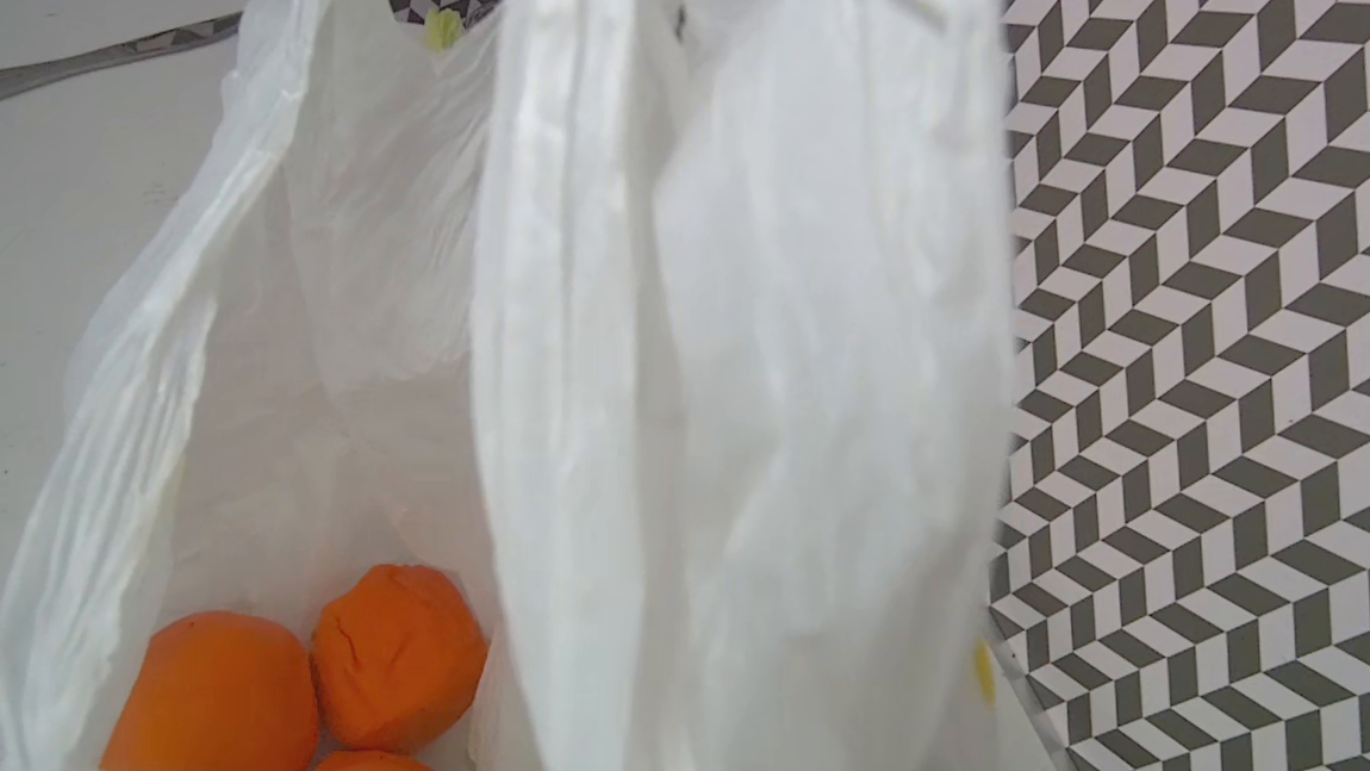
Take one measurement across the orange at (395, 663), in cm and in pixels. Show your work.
True size ≈ 6.6 cm
Edge pixels: (342, 596), (447, 727)
Size in pixels = √((447 − 342)² + (727 − 596)²) = 168 px
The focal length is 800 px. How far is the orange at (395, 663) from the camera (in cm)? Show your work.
Depth = focal length × true size ÷ size in pixels = 800 × 6.6 ÷ 168 = 31.4 cm
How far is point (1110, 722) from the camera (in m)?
0.482
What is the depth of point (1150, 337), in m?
0.453
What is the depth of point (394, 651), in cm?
31.8
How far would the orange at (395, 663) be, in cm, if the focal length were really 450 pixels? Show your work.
Depth = focal length × true size ÷ size in pixels = 450 × 6.6 ÷ 168 = 17.7 cm
